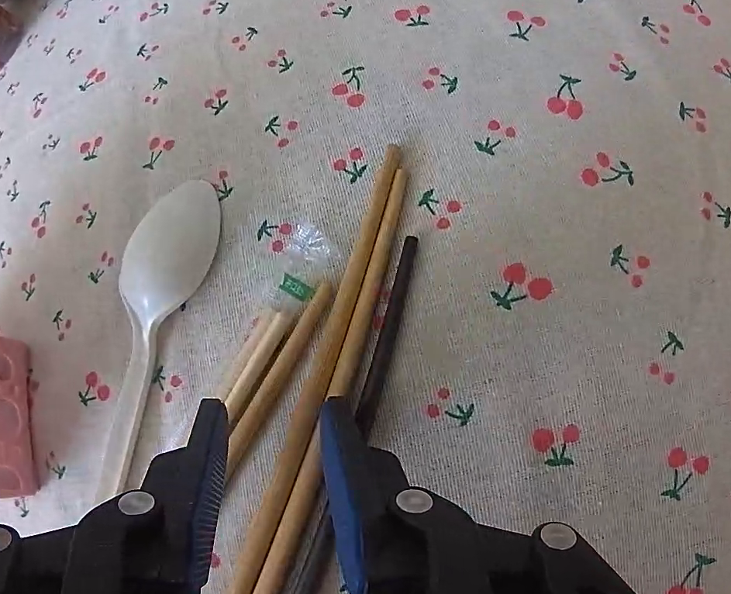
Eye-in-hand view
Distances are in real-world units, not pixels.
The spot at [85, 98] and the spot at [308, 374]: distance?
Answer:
Roughly 17.4 centimetres.
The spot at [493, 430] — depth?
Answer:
12.2 centimetres or so.
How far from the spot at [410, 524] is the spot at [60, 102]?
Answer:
Roughly 24.1 centimetres in a straight line.
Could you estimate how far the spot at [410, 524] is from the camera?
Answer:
It's 7.4 centimetres away.
